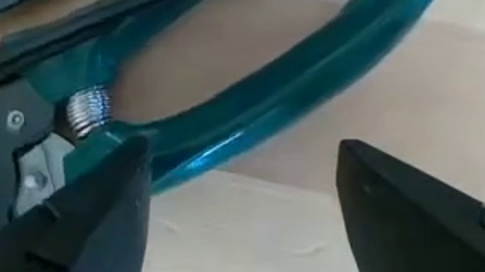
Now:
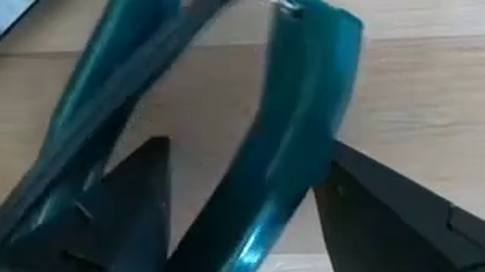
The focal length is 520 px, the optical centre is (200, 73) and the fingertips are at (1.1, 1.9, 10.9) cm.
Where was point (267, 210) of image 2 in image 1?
[265, 116]
